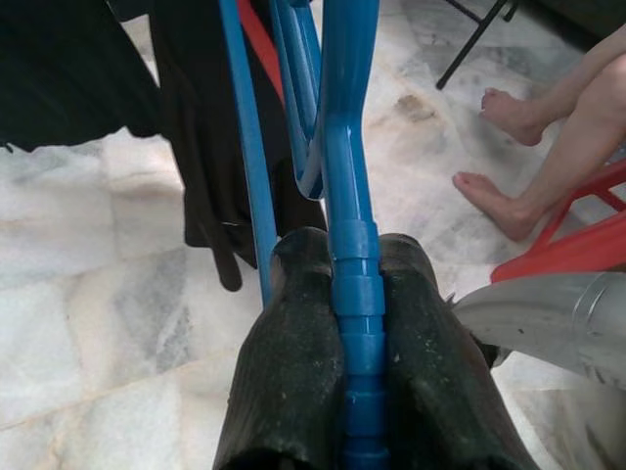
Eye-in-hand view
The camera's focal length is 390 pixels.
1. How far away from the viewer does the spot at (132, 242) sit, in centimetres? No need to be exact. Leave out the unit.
84
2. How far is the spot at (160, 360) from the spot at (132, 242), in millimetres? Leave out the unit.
257
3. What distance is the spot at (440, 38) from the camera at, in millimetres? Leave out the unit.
1184
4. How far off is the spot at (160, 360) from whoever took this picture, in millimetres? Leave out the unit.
762
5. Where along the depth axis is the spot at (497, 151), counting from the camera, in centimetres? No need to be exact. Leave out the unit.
107
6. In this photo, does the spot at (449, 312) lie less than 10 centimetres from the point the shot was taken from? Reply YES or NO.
YES
